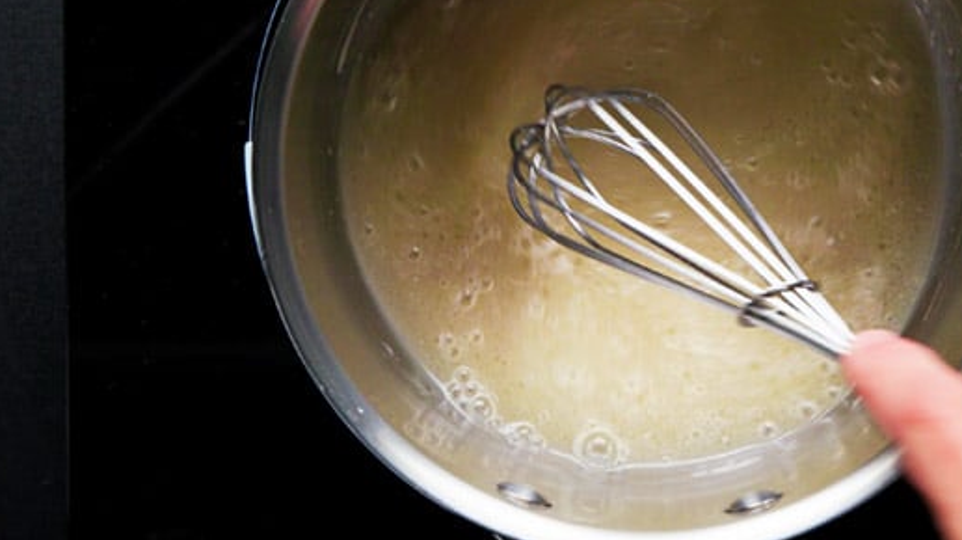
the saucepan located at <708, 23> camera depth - 0.346 metres
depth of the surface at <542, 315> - 0.347 metres
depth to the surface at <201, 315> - 0.352 metres
